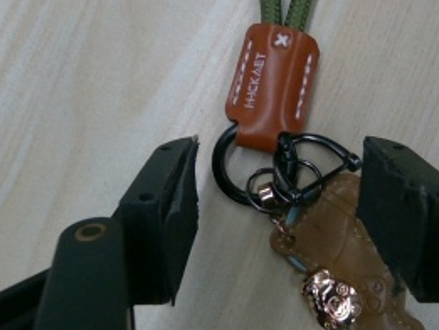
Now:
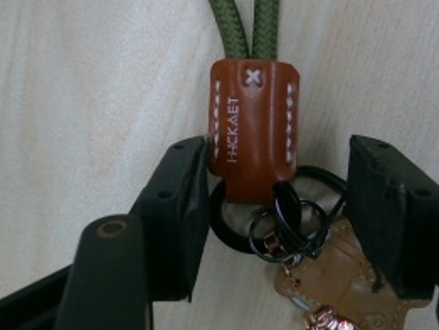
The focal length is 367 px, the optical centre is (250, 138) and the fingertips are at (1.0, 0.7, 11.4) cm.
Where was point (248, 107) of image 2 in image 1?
[272, 63]
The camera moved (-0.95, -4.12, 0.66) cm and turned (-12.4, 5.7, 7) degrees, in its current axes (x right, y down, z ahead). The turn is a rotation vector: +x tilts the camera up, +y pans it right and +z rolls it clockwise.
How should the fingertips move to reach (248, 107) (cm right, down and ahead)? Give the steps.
In image 1: (272, 63)
Lens distortion: small
With the camera's turn undone = (272, 63) rotated by (12.4, -5.7, -7) degrees = (221, -25)
Shift in y = -25 − 107 = -132 px
Pixels from centre = -25 − 138 = -163 px
Depth = (focal length × move down − pixels from centre × move ahead) ÷ shift = (367 × (-4.12) − (-163) × 0.66) ÷ (-132) = (-1512.04 − (-107.58)) ÷ (-132) = -1404.46 ÷ (-132) = 10.6 cm
Right of the camera = (x − centre x) × depth ÷ focal length = (248 − 250) × 10.6 ÷ 367 = -0.1 cm
Down from the camera = (y − centre y) × depth ÷ focal length = (107 − 138) × 10.6 ÷ 367 = -0.9 cm
From the fingertips = (right, down, depth) − fingertips = (-0.1, -0.9, 10.6) − (1.0, 0.7, 11.4) = (-1.1, -1.6, -0.8) cm
Between the fingers? maybe
